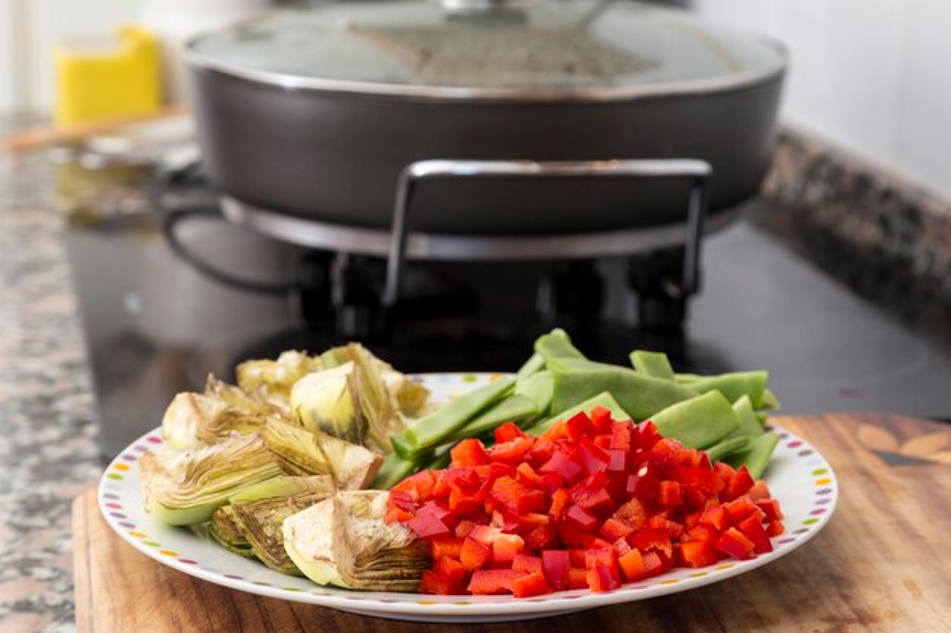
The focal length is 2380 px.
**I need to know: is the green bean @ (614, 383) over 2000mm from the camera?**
nope

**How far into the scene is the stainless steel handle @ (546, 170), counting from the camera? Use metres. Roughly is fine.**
about 1.17m

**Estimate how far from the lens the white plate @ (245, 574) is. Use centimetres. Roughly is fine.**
about 84cm

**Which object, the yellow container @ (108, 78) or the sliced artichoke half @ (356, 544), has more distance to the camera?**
the yellow container

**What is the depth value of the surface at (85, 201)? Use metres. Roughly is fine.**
about 1.62m

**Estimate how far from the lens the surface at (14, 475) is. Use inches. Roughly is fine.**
about 43in

